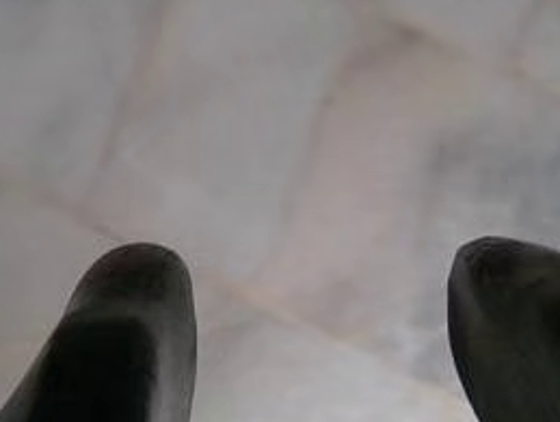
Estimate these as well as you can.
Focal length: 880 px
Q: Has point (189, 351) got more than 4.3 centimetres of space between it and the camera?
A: Yep
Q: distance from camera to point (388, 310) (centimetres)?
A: 67 centimetres
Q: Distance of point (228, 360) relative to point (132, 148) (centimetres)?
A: 18 centimetres
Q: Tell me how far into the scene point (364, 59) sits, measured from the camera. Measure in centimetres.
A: 70 centimetres
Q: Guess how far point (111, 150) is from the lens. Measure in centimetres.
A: 67 centimetres
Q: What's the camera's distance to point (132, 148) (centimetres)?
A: 67 centimetres
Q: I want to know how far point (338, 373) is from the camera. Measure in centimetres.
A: 66 centimetres
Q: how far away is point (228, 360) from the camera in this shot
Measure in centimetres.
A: 66 centimetres
